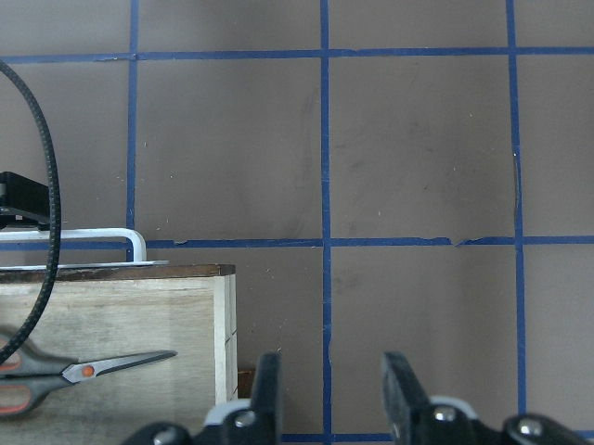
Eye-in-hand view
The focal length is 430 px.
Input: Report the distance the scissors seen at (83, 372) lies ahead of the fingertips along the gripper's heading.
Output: That'd be 7.6 inches.
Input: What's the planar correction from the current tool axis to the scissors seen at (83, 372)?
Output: Shift 7.7 inches left and 3.5 inches down.
